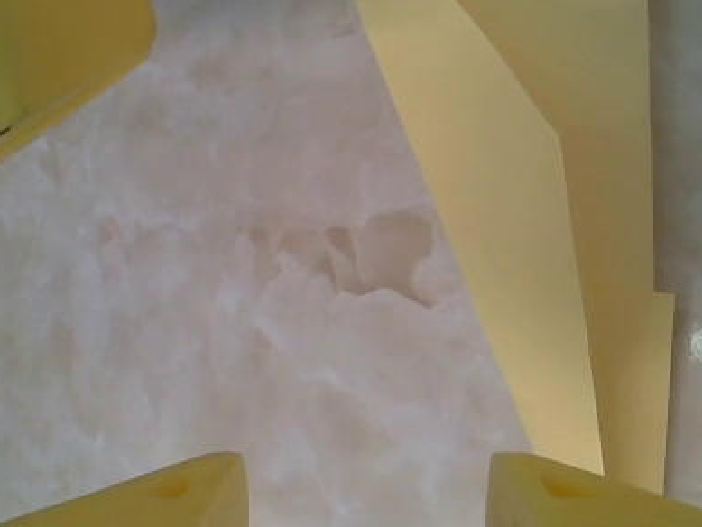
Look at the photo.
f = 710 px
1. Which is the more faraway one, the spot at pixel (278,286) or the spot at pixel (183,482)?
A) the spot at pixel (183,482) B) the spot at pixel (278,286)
B
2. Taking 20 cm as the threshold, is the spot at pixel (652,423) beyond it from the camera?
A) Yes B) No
B
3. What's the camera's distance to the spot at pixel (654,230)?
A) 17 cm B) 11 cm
A
